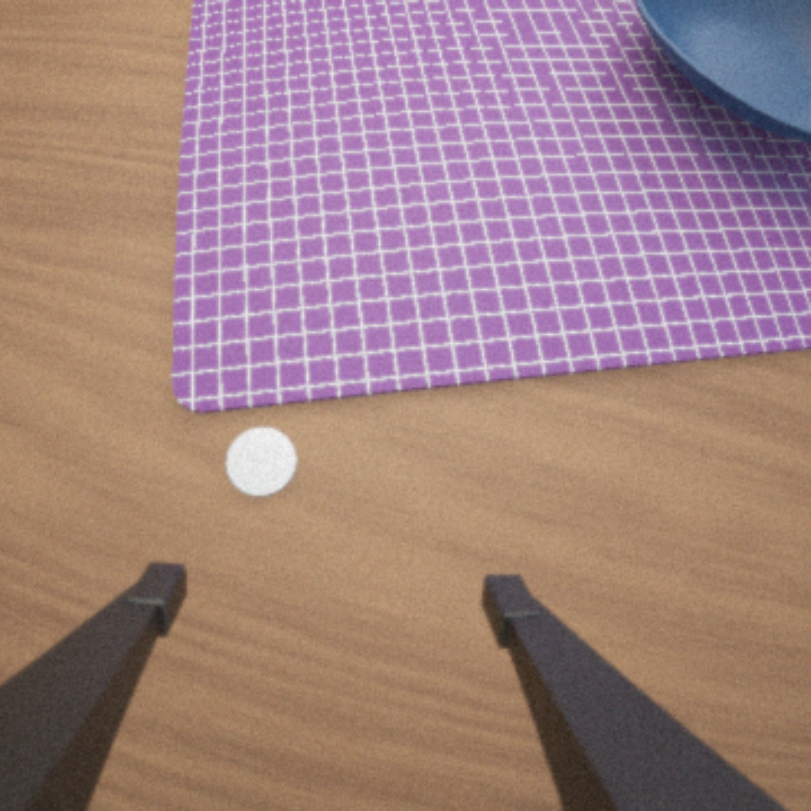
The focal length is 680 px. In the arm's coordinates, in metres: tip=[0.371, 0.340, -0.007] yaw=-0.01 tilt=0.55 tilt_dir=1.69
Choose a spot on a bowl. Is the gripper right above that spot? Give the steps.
Bowl: pixel (787, 66)
Where the gripper would land: (354, 609)
Error right in the picture ≈ 0.229 m
Error up in the picture ≈ 0.264 m
Picture right, in the arm's axes = (cos(yaw), sin(yaw)) = (cos(-0.01), sin(-0.01)) = (1.000, -0.010)
Picture up, in the arm's axes = (-sin(yaw), cos(yaw)) = (0.010, 1.000)
Move = error right * picture right + error up * picture up = 0.229 * (1.000, -0.010) + 0.264 * (0.010, 1.000) = (0.232, 0.262) m
Target = tip + move = (0.371, 0.340) + (0.232, 0.262) = (0.603, 0.602) m
Distance to move = sqrt(0.232^2 + 0.262^2) = 0.350 m
Lined up (within 0.02 m)? 0.350 >= 0.02, so no
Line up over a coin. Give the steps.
Coin: pixel (262, 462)
Where the gripper would land: (354, 609)
Error right in the picture ≈ -0.032 m
Error up in the picture ≈ 0.049 m
Picture right, in the arm's axes = (cos(yaw), sin(yaw)) = (cos(-0.01), sin(-0.01)) = (1.000, -0.010)
Picture up, in the arm's axes = (-sin(yaw), cos(yaw)) = (0.010, 1.000)
Move = error right * picture right + error up * picture up = -0.032 * (1.000, -0.010) + 0.049 * (0.010, 1.000) = (-0.032, 0.049) m
Target = tip + move = (0.371, 0.340) + (-0.032, 0.049) = (0.339, 0.389) m
Distance to move = sqrt((-0.032)^2 + 0.049^2) = 0.059 m
Lined up before moving (within 0.02 m)? 0.059 >= 0.02, so no
